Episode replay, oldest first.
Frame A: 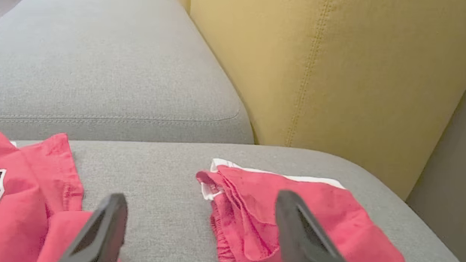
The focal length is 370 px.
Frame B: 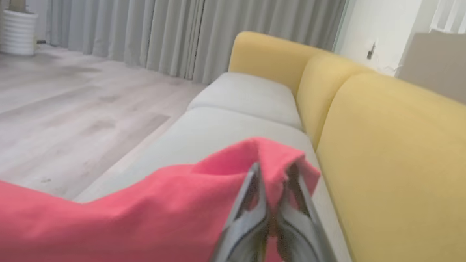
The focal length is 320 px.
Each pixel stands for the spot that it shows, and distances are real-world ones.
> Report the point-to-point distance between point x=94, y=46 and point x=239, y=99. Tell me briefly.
The 3D distance between point x=94, y=46 and point x=239, y=99 comes to 259.4 cm.
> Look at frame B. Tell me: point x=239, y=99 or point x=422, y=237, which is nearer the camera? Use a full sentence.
Between point x=239, y=99 and point x=422, y=237, the one more in the foreground is point x=422, y=237.
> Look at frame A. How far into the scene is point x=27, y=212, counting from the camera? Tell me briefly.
The camera sees point x=27, y=212 at a depth of 23.6 cm.
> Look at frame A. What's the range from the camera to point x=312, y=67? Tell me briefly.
The camera sees point x=312, y=67 at a depth of 56.8 cm.
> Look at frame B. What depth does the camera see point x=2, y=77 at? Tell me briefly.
Along the camera's viewing axis, point x=2, y=77 is 233.2 cm out.
